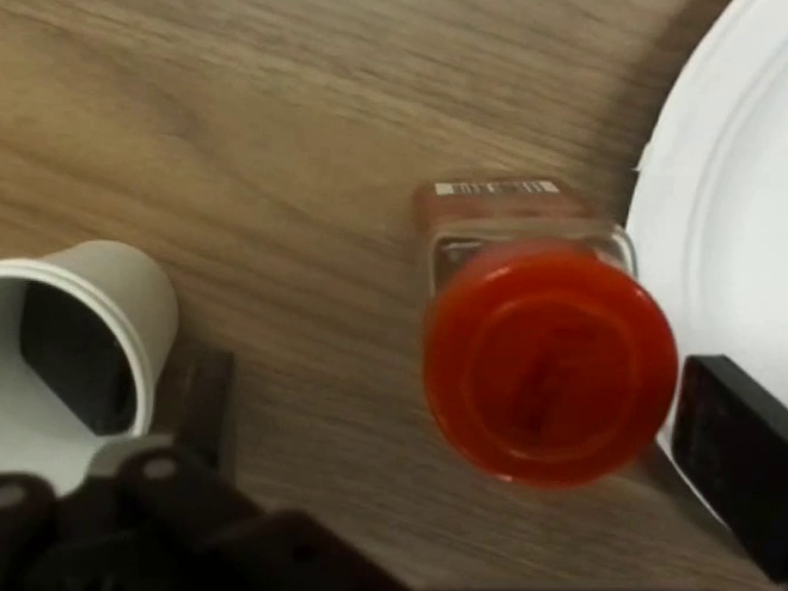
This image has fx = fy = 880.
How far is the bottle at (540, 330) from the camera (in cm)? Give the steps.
Actual span ≈ 4.1 cm
Edges: (424, 336), (668, 324)
Span in the image = √((668 − 424)² + (336 − 324)²) = 244 px
Depth = focal length × actual span / span in the image = 880 × 4.1 / 244 = 14.8 cm
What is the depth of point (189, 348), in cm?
27.5
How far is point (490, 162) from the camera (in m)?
0.250
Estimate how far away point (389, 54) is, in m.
0.246
